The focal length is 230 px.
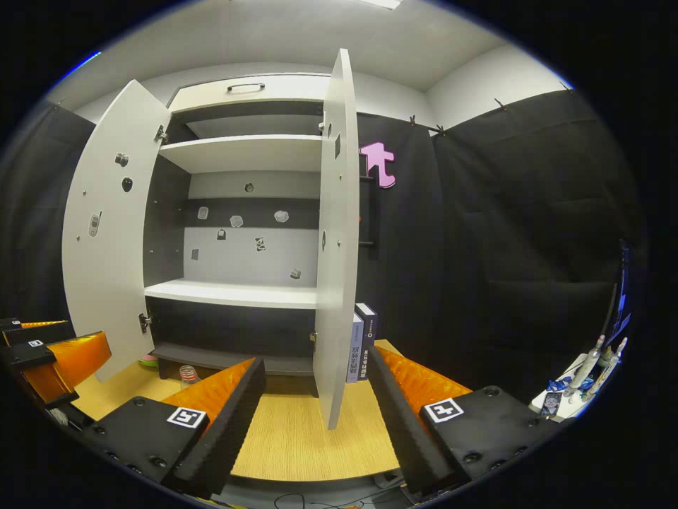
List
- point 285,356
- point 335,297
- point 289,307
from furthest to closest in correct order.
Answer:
point 285,356, point 289,307, point 335,297

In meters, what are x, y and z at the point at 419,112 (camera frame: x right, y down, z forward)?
(0.637, -1.176, 1.274)

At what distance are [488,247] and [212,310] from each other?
125.4 cm

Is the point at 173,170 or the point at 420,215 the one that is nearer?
the point at 173,170

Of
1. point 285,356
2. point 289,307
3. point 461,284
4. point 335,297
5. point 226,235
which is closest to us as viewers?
point 335,297

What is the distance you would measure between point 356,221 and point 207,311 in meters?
0.768

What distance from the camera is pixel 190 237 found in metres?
0.709

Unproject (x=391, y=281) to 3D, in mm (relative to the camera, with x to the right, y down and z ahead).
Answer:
(261, 145, 1077)

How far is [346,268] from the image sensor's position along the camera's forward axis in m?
0.259

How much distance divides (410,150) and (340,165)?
3.500ft

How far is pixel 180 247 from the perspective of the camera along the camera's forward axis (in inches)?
26.23

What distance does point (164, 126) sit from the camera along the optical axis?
395 millimetres

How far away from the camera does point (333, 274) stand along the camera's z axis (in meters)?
0.328

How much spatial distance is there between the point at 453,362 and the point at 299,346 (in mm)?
867

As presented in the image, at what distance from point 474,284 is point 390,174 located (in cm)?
75.5

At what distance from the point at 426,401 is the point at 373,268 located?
99.0cm

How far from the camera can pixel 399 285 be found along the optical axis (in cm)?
108.5

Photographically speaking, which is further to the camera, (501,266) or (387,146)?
(387,146)

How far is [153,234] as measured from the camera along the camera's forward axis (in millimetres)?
474

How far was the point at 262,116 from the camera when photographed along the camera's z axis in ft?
1.909

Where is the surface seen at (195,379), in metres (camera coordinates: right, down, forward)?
(-0.246, 0.255, 0.278)

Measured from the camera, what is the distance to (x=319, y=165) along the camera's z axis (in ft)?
2.494

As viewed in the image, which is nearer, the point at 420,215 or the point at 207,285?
the point at 207,285
